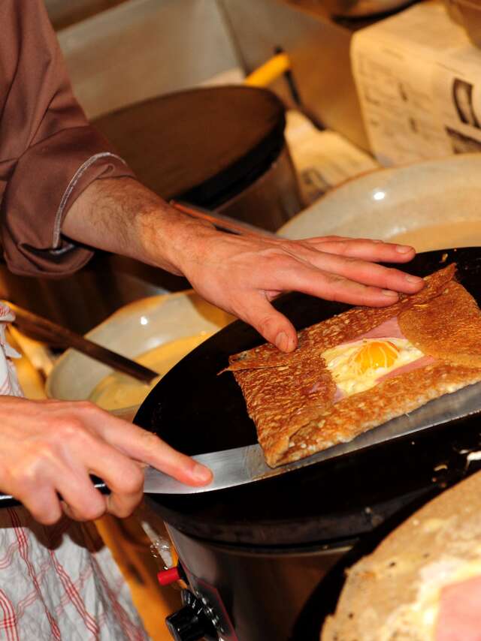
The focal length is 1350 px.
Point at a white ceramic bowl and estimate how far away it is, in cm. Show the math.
Location: (133, 339)
Edges: (46, 387), (205, 302)
Size in pixels = √((205 − 46)² + (387 − 302)²) = 180 px
Actual size ≈ 24.5 cm
Depth = focal length × actual size / size in pixels = 1350 × 24.5 / 180 = 183.8 cm
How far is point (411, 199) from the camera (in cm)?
173.8
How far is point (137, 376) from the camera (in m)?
1.687
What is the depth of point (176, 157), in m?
1.981
